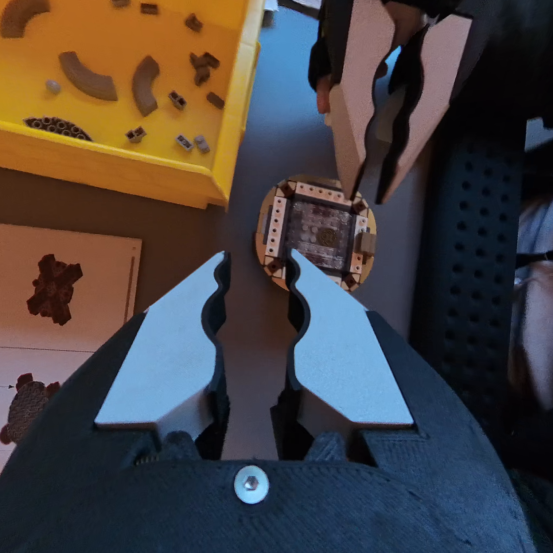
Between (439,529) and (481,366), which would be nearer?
(439,529)

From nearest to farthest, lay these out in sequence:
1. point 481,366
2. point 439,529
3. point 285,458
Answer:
point 439,529
point 285,458
point 481,366

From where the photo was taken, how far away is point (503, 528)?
0.163 feet

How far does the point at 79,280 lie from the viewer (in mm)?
232

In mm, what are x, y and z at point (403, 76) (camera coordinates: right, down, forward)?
(79, -126, 192)

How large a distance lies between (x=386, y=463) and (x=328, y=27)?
0.647 ft

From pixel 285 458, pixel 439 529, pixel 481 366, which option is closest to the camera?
pixel 439 529

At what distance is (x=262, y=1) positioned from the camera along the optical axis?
9.60 inches

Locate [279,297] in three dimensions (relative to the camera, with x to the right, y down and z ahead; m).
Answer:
(0.001, 0.020, 0.271)

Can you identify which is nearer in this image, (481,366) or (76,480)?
(76,480)

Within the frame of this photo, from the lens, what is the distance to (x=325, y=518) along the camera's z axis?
1.82 inches

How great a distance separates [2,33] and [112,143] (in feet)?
0.399

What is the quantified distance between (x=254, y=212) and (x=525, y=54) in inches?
10.84

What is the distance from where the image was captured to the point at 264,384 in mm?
258

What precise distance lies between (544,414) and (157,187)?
1.274 ft

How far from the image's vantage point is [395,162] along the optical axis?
0.599 feet

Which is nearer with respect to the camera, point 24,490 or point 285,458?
point 24,490

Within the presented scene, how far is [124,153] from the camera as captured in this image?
15.6cm

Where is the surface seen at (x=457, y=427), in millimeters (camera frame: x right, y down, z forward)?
(38, 32, 64)

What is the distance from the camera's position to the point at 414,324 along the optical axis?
0.293m

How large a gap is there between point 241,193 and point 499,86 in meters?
0.264

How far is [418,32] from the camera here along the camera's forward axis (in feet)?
0.569

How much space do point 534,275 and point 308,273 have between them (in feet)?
1.056
